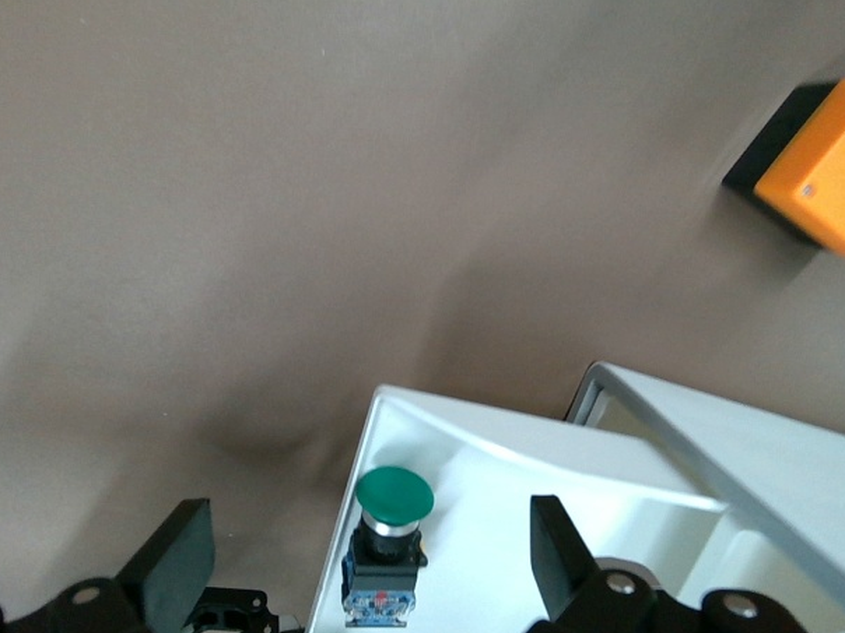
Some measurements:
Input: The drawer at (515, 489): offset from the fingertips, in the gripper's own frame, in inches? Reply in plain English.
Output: The TCP reaches the drawer at (515, 489) after a tool-frame translation of 2.7 in right, 1.9 in down and 4.4 in forward.
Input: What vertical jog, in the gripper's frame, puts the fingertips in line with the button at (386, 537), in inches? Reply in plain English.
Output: For the arm to point straight at the button at (386, 537), its up/down shift in gripper coordinates is 2.1 in down.
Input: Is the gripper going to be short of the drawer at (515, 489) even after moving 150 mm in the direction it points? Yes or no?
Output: No.
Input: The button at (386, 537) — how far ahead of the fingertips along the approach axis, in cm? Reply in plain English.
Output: Only counting the approach direction, the button at (386, 537) is forward of the fingertip plane by 7.7 cm.
